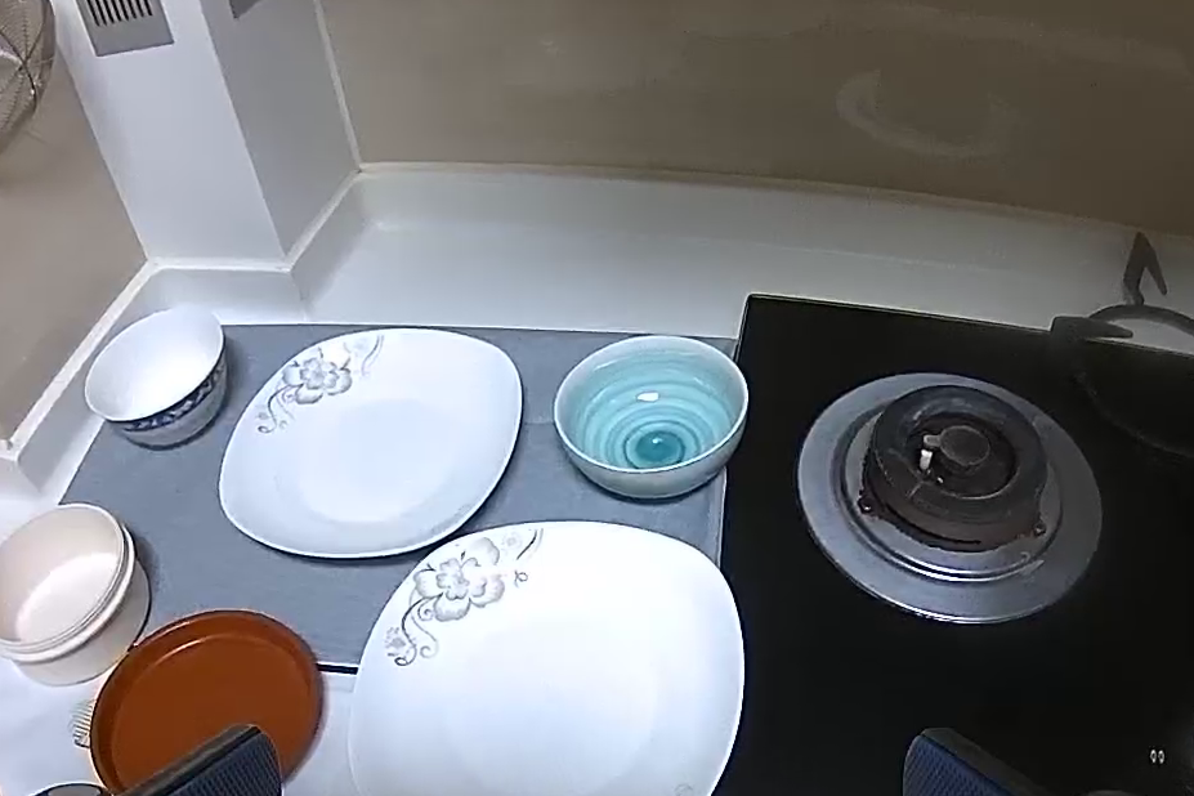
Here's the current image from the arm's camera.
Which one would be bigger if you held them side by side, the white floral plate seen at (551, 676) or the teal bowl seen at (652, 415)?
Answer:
the white floral plate
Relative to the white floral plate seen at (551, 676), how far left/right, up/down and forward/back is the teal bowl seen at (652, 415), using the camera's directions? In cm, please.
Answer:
6.3 cm right, 15.7 cm up and 10.5 cm forward
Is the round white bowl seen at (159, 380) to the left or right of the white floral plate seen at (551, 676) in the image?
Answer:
left
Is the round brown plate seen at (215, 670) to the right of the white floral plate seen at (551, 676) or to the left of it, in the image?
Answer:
left
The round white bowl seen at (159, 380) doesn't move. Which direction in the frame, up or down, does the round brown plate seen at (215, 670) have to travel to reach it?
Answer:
up
